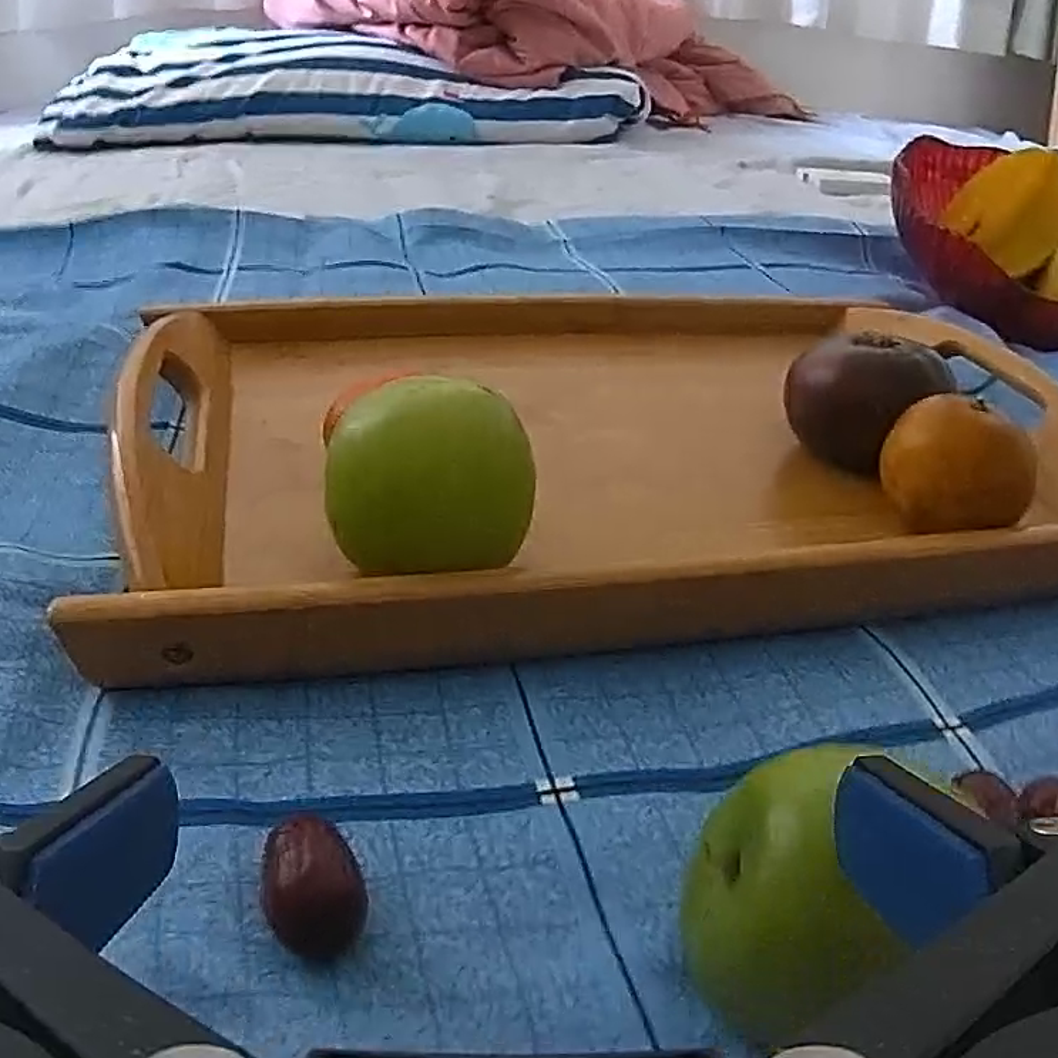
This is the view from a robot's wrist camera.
[request] Is the green apple too wide to fit between gripper fingers opened all the way to 1.2 in? (yes/no)
[reply] Yes.
[request] right or left: where does the date have to go to get to the red bowl at [946, 221]?
[reply] Right.
[request] With the dark fruit at [860, 402] as the fixed target, is the wooden tray at [591, 625] moved down or up in the image?
[reply] Up.
[request] Judging by the photo, is the date more to the left or more to the right than the dark fruit at [860, 402]?
[reply] Left.
[request] The dark fruit at [860, 402] is the goal: which vertical direction on screen gets the date there?
[reply] Up.
[request] Determine if the wooden tray at [591, 625] sits right or left of the dark fruit at [860, 402] in the picture.
[reply] Left.
[request] To reach the red bowl at [946, 221], which vertical direction in the picture must the dark fruit at [860, 402] travel?
[reply] Up.
